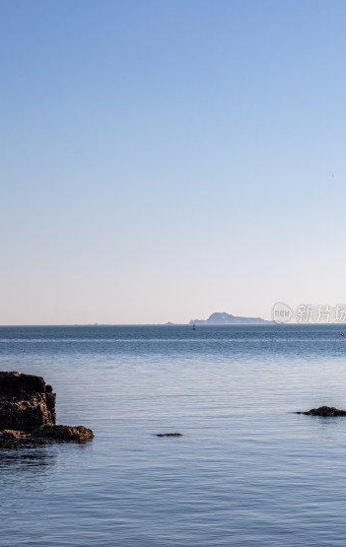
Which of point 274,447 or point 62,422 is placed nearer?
point 274,447

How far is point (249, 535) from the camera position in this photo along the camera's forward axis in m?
19.3

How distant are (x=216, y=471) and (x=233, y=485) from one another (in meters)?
2.46

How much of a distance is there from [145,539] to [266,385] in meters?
49.1

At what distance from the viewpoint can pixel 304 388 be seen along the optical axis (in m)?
64.6

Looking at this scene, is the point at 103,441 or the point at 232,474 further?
the point at 103,441

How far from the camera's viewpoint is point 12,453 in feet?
110

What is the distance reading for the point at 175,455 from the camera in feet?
104

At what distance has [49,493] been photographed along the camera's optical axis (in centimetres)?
2497

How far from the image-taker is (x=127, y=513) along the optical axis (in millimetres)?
21805

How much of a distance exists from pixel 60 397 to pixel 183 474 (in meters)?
31.3

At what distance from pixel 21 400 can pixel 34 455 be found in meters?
9.10

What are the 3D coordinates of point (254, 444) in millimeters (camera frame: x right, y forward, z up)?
(3500, 34963, -7309)

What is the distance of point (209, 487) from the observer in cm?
2548

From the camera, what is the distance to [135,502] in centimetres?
2329

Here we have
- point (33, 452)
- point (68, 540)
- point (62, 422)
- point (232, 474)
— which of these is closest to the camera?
point (68, 540)

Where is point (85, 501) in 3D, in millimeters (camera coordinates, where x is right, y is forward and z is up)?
(-2545, 23628, -6612)

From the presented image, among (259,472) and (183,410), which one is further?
(183,410)

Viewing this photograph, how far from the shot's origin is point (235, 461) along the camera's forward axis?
30.3 metres

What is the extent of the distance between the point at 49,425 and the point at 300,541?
872 inches

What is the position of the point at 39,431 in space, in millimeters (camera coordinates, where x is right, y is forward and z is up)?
(-6353, 39056, -7546)

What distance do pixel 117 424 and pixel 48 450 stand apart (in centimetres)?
831

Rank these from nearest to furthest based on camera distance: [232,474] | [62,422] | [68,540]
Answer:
[68,540] → [232,474] → [62,422]
